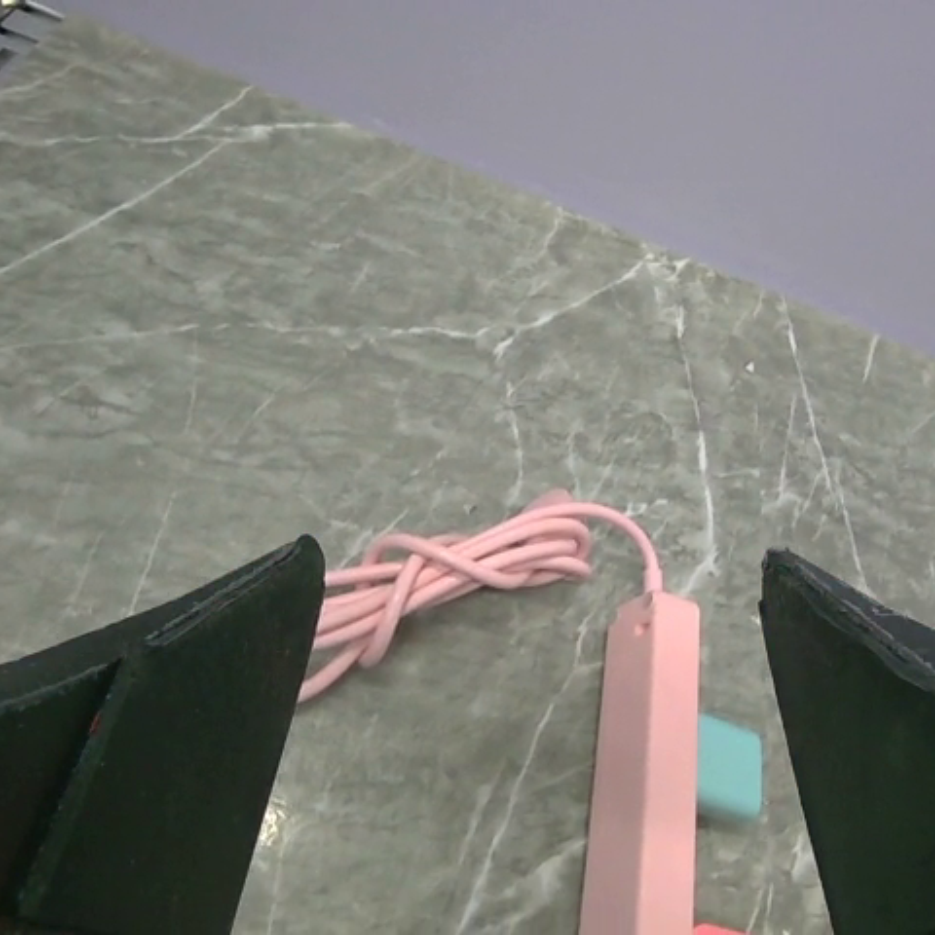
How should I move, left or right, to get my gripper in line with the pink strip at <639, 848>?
right
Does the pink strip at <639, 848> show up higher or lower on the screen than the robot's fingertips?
lower
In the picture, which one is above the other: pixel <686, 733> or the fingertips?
the fingertips
